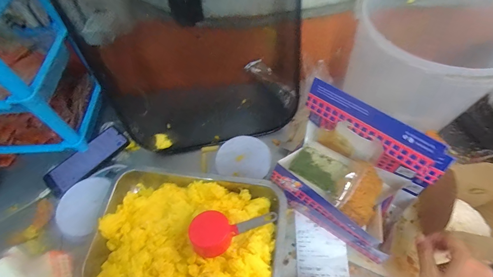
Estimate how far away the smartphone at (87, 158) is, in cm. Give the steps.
Edges: (49, 188), (122, 133)
True size across the view ≈ 19.2 cm
Apparent size = √((122 - 49)² + (188 - 133)²) = 91 px
Focal length ≈ 280 px
Depth = focal length × true size / apparent size = 280 × 19.2 / 91 = 59.1 cm
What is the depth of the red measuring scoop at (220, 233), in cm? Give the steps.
Edges: (201, 256), (273, 212)
True size across the view ≈ 13.5 cm
Apparent size = √((273 - 201)² + (256 - 212)²) = 84 px
Depth = focal length × true size / apparent size = 280 × 13.5 / 84 = 45.0 cm
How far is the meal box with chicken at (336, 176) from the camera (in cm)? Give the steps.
Edges: (309, 91), (450, 164)
True size across the view ≈ 23.6 cm
Apparent size = √((450 - 309)² + (164 - 91)²) = 159 px
Depth = focal length × true size / apparent size = 280 × 23.6 / 159 = 41.6 cm
